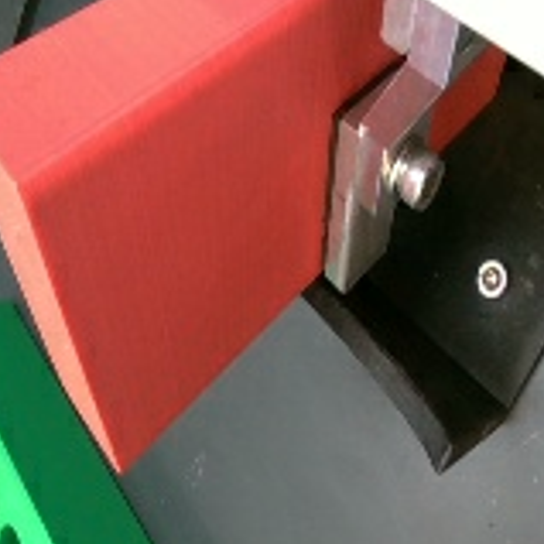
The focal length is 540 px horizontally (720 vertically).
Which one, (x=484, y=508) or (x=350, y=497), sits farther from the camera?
(x=350, y=497)

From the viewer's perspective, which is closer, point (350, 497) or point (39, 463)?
point (350, 497)

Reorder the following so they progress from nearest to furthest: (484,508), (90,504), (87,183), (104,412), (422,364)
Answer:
(87,183) → (104,412) → (422,364) → (484,508) → (90,504)

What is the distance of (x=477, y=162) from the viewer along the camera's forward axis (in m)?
0.186

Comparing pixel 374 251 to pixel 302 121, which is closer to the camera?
pixel 302 121

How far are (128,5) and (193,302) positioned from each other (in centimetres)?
4.5

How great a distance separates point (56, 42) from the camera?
0.313 ft

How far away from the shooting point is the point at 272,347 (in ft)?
0.781

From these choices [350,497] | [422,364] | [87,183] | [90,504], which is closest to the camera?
[87,183]

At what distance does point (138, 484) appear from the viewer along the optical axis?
280mm

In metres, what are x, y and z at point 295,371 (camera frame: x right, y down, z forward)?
(0.010, 0.032, 0.231)

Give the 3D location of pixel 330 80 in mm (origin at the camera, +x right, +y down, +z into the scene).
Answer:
(13, -31, 119)

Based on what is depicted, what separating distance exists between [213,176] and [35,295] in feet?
0.125

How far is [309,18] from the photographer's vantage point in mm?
106

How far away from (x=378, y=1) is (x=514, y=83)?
84mm

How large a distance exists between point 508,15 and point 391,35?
0.168 feet

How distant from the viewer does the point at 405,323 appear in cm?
18.8

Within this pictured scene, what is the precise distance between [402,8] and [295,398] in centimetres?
14.2

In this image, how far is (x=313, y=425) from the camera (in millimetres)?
224

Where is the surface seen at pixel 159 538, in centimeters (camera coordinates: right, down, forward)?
(-5.8, 10.3, 26.9)

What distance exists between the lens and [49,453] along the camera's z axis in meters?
0.277

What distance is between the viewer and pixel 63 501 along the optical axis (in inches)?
10.19

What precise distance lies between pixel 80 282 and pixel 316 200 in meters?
0.063
